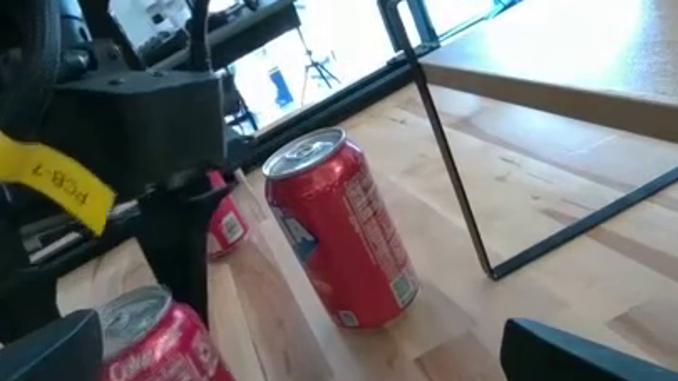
Could you work out how far sideways the hand has to go to line up with the red Coca-Cola can at [228, 228]? [meters]
0.047 left

Is the red Coca-Cola can at [228, 228] beyond where the jaws end up after a 0.2 metres advance along their pointing direction? Reply YES or NO.
YES

